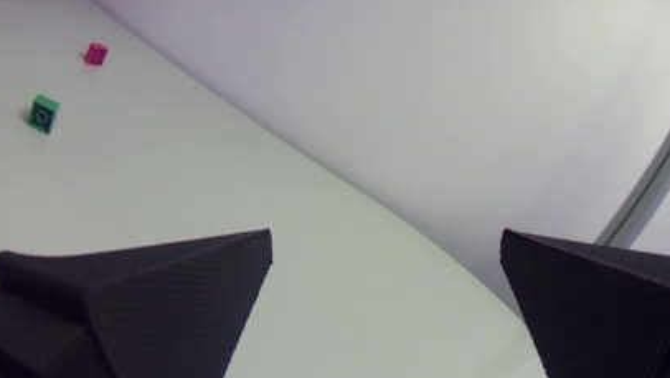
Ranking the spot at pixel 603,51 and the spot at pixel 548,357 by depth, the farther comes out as the spot at pixel 603,51.
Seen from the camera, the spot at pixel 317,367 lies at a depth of 316 mm.
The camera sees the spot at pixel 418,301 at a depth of 523 mm.
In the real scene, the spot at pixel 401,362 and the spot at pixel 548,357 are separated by 337 mm, point to point.
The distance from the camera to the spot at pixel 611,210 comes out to 783 mm.
